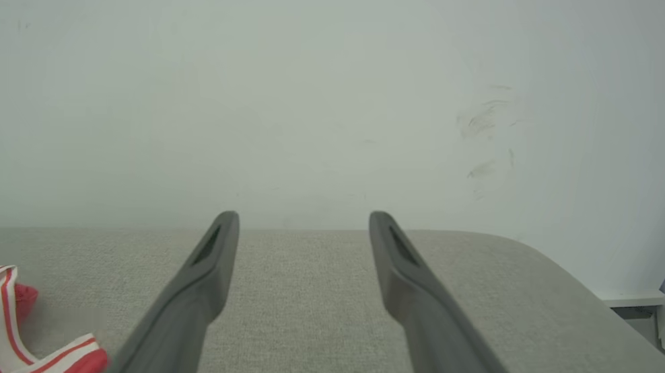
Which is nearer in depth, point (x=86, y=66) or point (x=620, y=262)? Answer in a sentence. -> Point (x=86, y=66) is closest.
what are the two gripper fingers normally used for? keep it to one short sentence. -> they're used for grasping and holding objects.
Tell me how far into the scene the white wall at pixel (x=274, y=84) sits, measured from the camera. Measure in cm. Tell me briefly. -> 52.3 cm, roughly.
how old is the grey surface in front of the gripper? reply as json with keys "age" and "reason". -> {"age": null, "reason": "can't tell the age from a photo"}
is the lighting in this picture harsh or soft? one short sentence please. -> the lighting looks soft and fairly even.
